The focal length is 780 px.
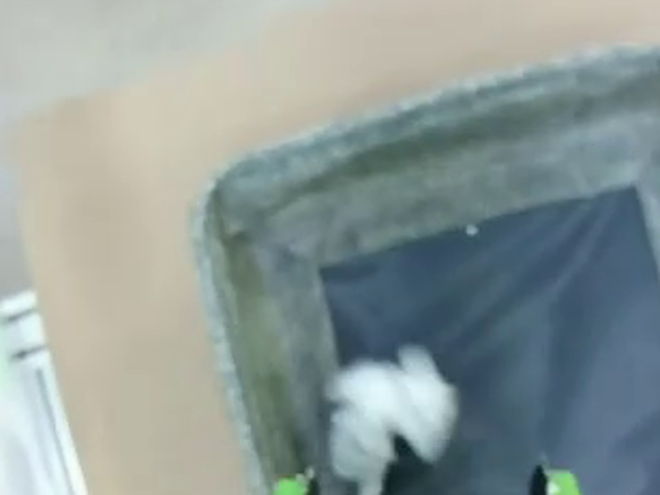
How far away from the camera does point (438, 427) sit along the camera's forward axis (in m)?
0.340

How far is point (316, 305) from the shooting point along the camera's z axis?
0.386 metres

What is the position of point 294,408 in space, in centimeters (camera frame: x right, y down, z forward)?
(-1.7, 7.6, 37.1)

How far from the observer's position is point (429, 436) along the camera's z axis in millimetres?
341

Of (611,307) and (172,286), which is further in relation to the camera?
(172,286)

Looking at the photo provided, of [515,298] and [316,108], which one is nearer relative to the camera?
[515,298]

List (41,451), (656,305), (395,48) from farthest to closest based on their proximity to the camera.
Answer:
(41,451) → (395,48) → (656,305)

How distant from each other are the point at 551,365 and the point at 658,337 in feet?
0.176

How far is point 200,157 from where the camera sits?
41.7 cm

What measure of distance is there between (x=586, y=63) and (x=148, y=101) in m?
0.240

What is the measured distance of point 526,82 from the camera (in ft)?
0.997

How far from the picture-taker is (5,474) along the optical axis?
1.799 feet

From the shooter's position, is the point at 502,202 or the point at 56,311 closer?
the point at 502,202

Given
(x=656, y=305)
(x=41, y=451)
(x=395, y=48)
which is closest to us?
(x=656, y=305)

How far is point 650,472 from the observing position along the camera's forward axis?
0.343 metres

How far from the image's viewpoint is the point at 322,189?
0.362 metres

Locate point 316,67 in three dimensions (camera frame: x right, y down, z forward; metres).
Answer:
(-0.008, -0.095, 0.409)

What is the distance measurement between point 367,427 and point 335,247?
9.2cm

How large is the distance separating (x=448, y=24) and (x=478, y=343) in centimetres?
16.5

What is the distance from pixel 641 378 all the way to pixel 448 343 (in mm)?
95

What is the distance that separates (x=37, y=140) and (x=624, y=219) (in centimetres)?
32.7

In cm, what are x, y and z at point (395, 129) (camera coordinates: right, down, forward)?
(2.6, -4.8, 31.9)

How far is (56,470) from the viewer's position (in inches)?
22.22
